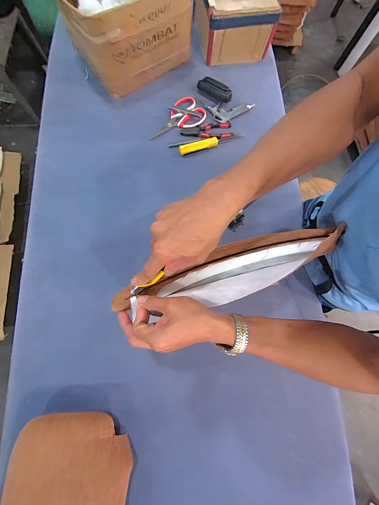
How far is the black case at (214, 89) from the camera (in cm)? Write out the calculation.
Opposite edges: (198, 81), (231, 98)
Actual size parallel to the image plane ~ 11.4 cm
Apparent size = sqrt((231 - 198)**2 + (98 - 81)**2) = 37 px
Focal length ~ 210 px
Distance = focal length * actual size / apparent size = 210 * 11.4 / 37 = 64.7 cm
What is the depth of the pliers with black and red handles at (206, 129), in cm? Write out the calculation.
Opposite edges: (180, 133), (232, 133)
Actual size parallel to the image plane ~ 15.8 cm
Apparent size = 232 - 180 = 52 px
Distance = focal length * actual size / apparent size = 210 * 15.8 / 52 = 63.8 cm
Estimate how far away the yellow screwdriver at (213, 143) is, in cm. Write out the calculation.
Opposite edges: (179, 151), (241, 134)
Actual size parallel to the image plane ~ 18.8 cm
Apparent size = sqrt((241 - 179)**2 + (151 - 134)**2) = 64 px
Distance = focal length * actual size / apparent size = 210 * 18.8 / 64 = 61.7 cm
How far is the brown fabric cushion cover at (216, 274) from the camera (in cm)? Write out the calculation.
Opposite edges: (125, 310), (344, 223)
Actual size parallel to the image plane ~ 37.6 cm
Apparent size = sqrt((344 - 125)**2 + (310 - 223)**2) = 236 px
Distance = focal length * actual size / apparent size = 210 * 37.6 / 236 = 33.5 cm
